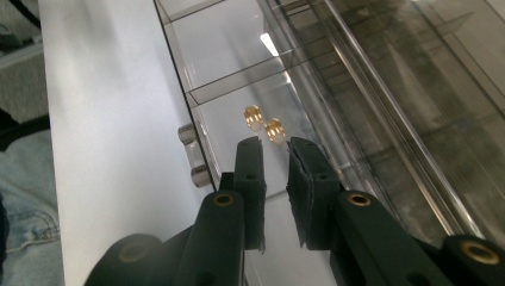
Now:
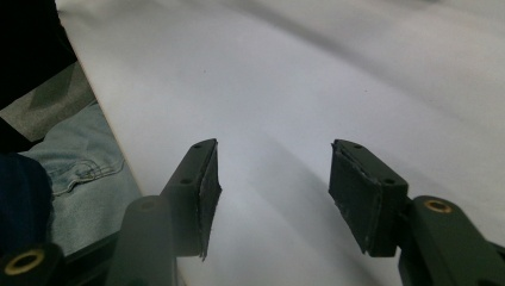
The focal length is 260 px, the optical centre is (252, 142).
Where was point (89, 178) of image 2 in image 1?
[44, 239]
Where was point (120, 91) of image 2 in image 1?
[79, 221]
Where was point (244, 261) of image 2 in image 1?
out of view
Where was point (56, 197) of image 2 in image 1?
[9, 255]
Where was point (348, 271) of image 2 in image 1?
out of view
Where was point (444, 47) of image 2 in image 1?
out of view
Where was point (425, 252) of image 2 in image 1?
on the gripper
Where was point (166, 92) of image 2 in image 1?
hidden
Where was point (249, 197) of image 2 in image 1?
out of view
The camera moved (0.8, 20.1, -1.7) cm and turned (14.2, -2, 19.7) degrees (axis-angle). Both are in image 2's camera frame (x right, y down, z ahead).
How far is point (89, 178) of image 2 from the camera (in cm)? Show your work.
In image 1: (44, 239)
Lens distortion: small
With the camera's turn undone = (44, 239) rotated by (-14.2, 2, -19.7) degrees = (87, 394)
Disparity in y = 394 − 178 = 216 px
Pixels from centre = 394 − 142 = 252 px
Depth = (focal length × move down − pixels from centre × move ahead) ÷ disparity = (260 × 20.1 − 252 × (-1.7)) ÷ 216 = (5226 − (-428.4)) ÷ 216 = 5654.4 ÷ 216 = 26.2 cm
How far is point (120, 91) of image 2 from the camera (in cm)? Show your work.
In image 1: (79, 221)
Lens distortion: small
With the camera's turn undone = (79, 221) rotated by (-14.2, 2, -19.7) degrees = (120, 357)
Disparity in y = 357 − 91 = 266 px
Pixels from centre = 357 − 142 = 215 px
Depth = (focal length × move down − pixels from centre × move ahead) ÷ disparity = (260 × 20.1 − 215 × (-1.7)) ÷ 266 = (5226 − (-365.5)) ÷ 266 = 5591.5 ÷ 266 = 21.0 cm
